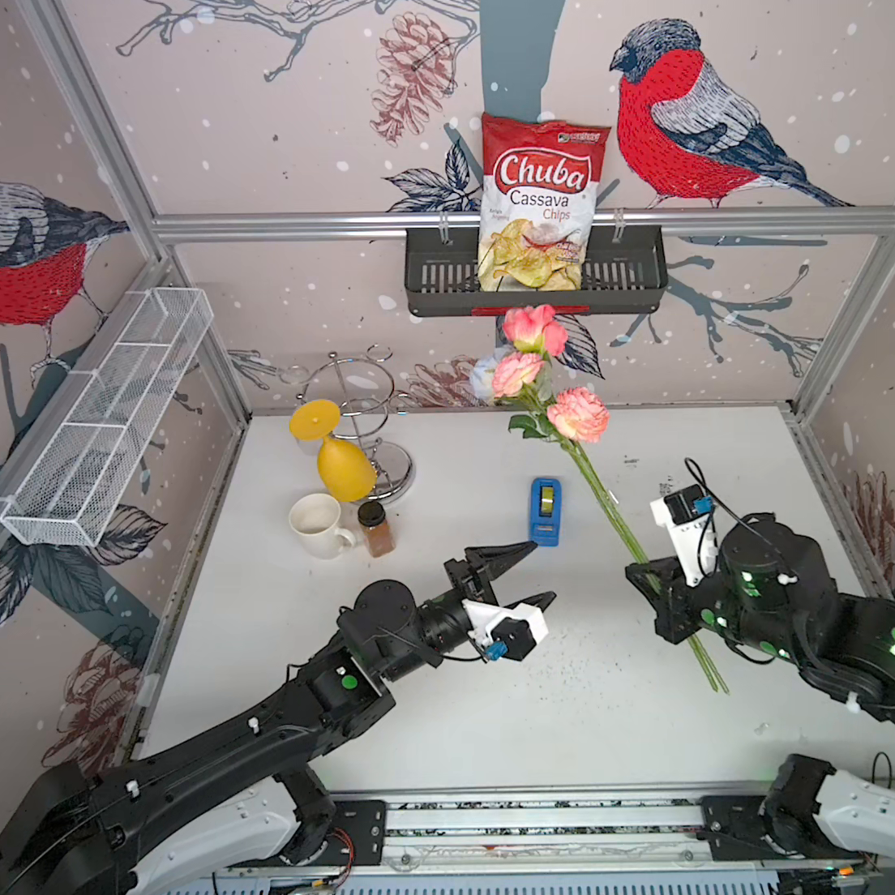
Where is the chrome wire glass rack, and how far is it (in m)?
(360, 382), 1.225 m
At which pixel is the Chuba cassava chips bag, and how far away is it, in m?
(537, 214), 0.863 m
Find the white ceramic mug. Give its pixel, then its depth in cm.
(315, 518), 99.1 cm
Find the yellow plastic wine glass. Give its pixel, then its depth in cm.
(344, 471), 92.1 cm
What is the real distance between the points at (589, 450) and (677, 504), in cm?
16.6
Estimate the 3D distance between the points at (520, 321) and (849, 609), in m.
0.486
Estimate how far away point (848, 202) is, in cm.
95.5
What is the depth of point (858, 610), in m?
0.488
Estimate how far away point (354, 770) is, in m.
0.808
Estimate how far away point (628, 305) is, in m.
0.937
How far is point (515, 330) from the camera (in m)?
0.770
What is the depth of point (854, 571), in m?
1.003
